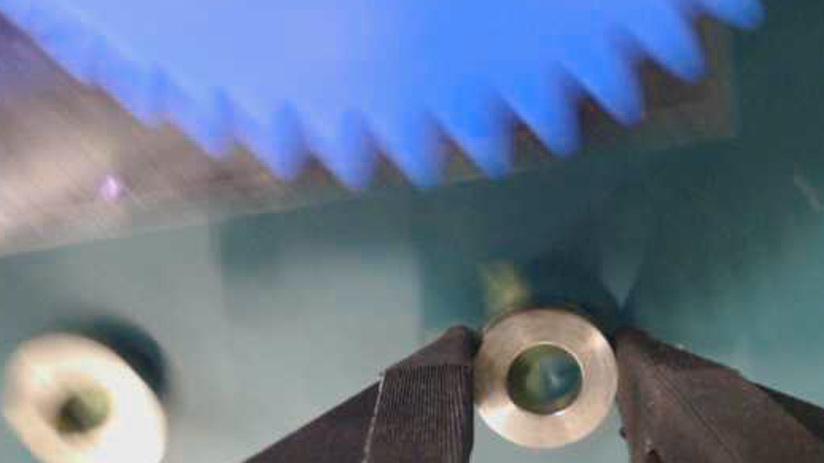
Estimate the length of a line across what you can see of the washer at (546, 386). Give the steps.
Physical size ≈ 2.3 cm
Edges: (546, 309), (546, 447)
Size in the image = 447 - 309 = 138 px
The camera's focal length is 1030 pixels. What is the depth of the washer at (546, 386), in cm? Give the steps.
Distance = focal length × physical size / size in the image = 1030 × 2.3 / 138 = 17.2 cm
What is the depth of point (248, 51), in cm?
9.6
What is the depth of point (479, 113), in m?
0.10
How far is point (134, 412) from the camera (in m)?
0.18
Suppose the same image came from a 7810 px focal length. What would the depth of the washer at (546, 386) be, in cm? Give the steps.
Distance = focal length × physical size / size in the image = 7810 × 2.3 / 138 = 130.2 cm
